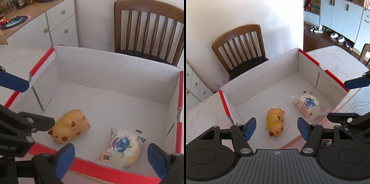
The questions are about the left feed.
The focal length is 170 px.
Q: Edge to edge, how wide is the toy at pixel (69, 125)? Use a full sentence.
A: Edge to edge, the toy at pixel (69, 125) spans 4.8cm.
